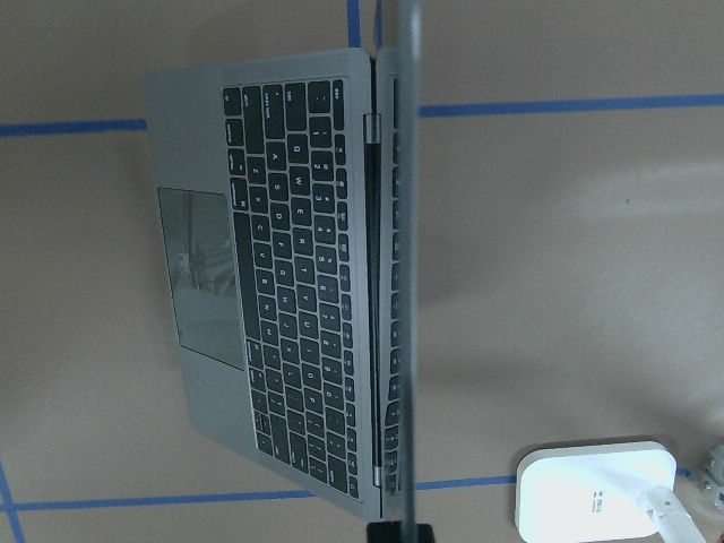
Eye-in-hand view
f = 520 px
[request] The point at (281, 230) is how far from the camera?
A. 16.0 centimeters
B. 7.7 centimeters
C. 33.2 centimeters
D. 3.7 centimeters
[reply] C.
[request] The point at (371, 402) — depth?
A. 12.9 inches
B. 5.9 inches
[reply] A.
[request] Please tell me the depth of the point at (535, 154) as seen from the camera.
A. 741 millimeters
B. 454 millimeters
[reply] B.
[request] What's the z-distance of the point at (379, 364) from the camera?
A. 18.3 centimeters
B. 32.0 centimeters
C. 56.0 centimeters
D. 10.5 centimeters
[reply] B.
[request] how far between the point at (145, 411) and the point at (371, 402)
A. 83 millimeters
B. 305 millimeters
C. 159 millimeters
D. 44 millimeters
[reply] B.
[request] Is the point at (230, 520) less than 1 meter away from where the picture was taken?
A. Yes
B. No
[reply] A.
